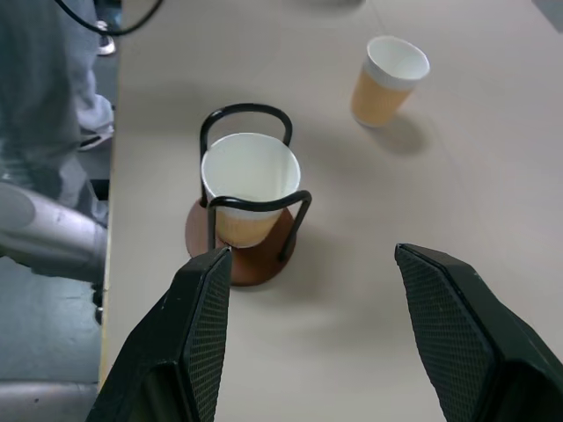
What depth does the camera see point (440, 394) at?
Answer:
79mm
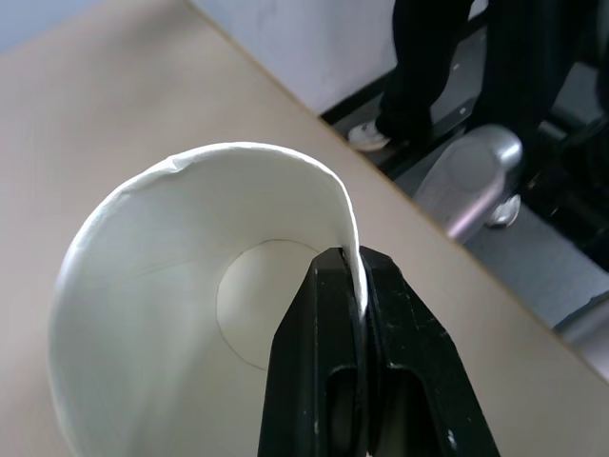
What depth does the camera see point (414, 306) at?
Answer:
66mm
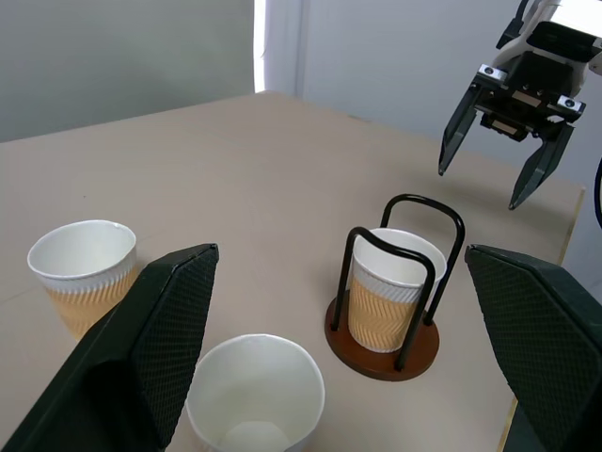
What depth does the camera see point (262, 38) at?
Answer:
1009mm
